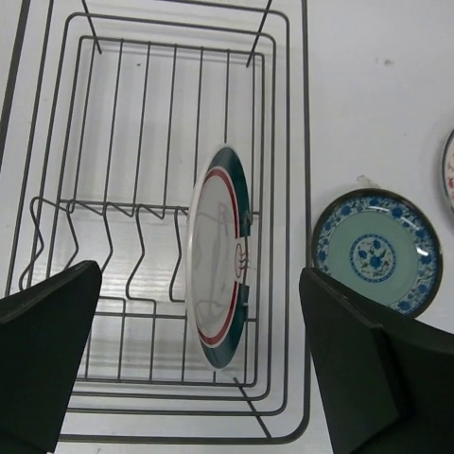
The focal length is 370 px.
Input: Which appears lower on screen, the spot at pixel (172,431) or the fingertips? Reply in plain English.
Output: The spot at pixel (172,431) is lower in the photo.
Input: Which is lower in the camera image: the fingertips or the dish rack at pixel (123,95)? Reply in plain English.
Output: In the camera image, the fingertips appear lower than the dish rack at pixel (123,95).
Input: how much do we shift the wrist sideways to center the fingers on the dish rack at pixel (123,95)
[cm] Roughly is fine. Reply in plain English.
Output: The lateral shift required before the jaws line up with the dish rack at pixel (123,95) is 10 centimetres to the left.
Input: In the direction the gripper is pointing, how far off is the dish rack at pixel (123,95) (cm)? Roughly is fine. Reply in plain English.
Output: The forward offset of the dish rack at pixel (123,95) from the gripper's fingertips along the gripper's pointing direction is 31 centimetres.
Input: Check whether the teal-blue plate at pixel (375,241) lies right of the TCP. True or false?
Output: True
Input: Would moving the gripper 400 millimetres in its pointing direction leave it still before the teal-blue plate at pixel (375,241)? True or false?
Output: False
